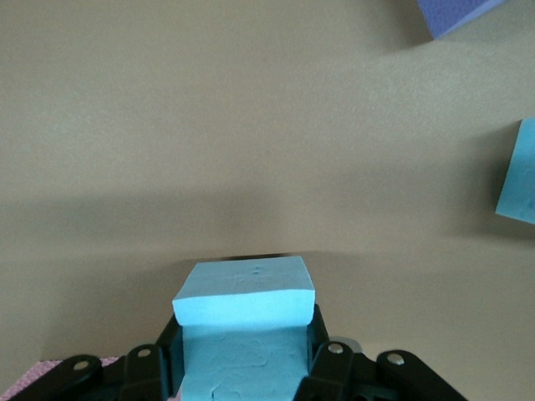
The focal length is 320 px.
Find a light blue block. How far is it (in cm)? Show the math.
Pixel: (244, 312)
Endpoints: (183, 328), (306, 328)
Size in the image = 306 − 183 = 123 px
Real size ≈ 5.2 cm
Distance = focal length × real size ÷ size in the image = 320 × 5.2 ÷ 123 = 13.5 cm
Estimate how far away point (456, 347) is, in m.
0.215
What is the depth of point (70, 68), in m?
0.192
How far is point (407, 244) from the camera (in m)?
0.204
